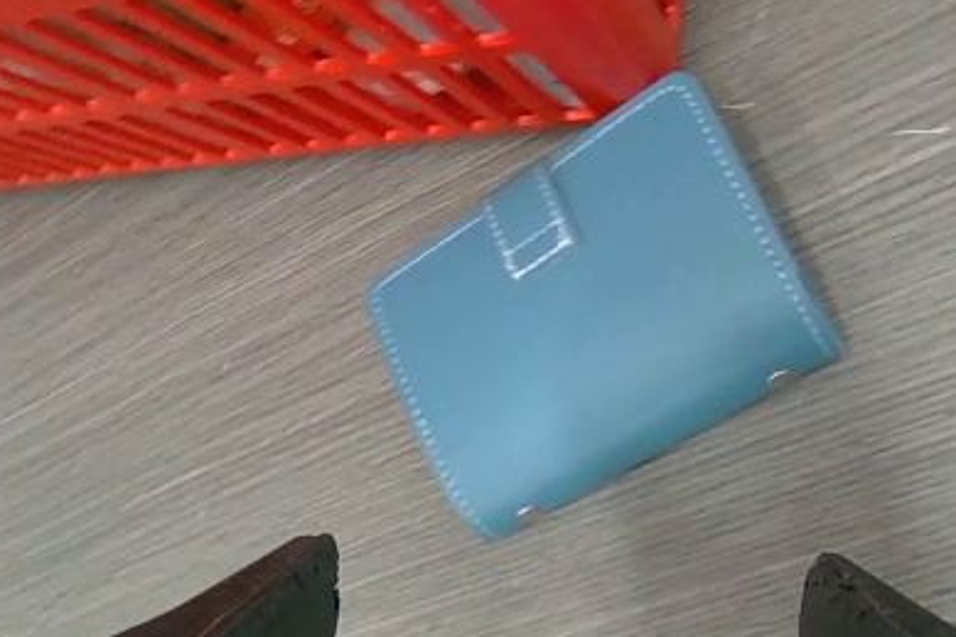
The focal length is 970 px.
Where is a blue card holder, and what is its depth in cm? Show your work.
Location: (618, 298)
Edge pixels: (406, 405), (765, 210)
Apparent span = √((765 − 406)² + (405 − 210)²) = 409 px
True span ≈ 10.2 cm
Depth = focal length × true span / apparent span = 970 × 10.2 / 409 = 24.2 cm
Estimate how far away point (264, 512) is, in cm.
30.2
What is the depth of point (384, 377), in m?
0.287
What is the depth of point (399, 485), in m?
0.281
